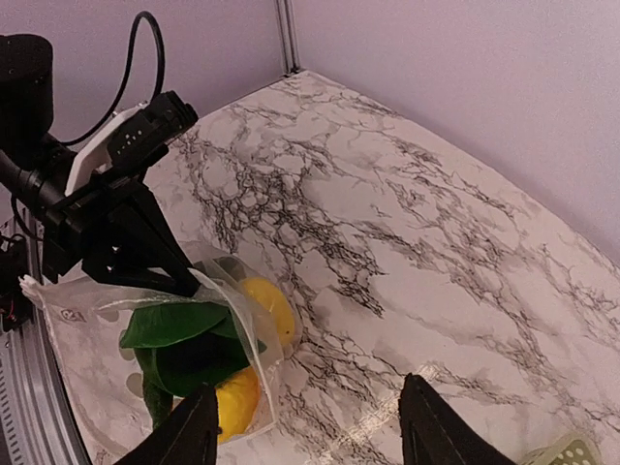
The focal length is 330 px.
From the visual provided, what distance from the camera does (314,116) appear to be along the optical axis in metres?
0.616

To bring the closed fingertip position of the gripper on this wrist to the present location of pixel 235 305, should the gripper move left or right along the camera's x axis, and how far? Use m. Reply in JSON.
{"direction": "left", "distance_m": 0.046}

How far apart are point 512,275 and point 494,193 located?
0.481 ft

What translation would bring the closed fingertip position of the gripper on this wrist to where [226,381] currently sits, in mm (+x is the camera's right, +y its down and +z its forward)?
(-56, 57, 127)

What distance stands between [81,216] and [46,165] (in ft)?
0.211

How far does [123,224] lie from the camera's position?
18.9 centimetres

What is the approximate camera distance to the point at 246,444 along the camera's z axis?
0.286 meters

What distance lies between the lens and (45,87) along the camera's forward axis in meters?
0.152

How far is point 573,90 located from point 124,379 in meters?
0.681

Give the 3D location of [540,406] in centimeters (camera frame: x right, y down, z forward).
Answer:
(25.8, 19.1, 26.3)

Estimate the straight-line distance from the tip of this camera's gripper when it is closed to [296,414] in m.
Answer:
0.247

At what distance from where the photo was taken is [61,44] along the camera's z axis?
0.445 meters

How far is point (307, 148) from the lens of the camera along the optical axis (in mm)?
556

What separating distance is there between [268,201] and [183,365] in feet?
1.016

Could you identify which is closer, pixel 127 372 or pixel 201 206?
pixel 127 372

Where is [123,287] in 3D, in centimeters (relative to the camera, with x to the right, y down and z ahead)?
(-13.7, 4.4, 23.0)

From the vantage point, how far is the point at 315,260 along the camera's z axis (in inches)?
16.36

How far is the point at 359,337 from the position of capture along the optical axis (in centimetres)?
34.8

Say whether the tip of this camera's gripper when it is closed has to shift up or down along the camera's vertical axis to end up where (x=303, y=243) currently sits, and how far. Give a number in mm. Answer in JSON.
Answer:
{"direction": "up", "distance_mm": 34}

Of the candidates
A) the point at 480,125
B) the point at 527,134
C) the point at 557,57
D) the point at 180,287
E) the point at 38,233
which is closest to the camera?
the point at 180,287

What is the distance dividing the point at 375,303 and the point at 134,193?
0.913 feet

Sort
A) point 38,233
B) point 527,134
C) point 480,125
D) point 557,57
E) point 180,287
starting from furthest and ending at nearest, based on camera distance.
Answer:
point 38,233 → point 480,125 → point 527,134 → point 557,57 → point 180,287

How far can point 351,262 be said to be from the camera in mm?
409

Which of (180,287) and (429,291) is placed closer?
(180,287)

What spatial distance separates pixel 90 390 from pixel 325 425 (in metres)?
0.288

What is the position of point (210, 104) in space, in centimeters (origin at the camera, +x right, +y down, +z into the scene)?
(-22.3, -30.6, 75.5)

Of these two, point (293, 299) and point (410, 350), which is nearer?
point (410, 350)
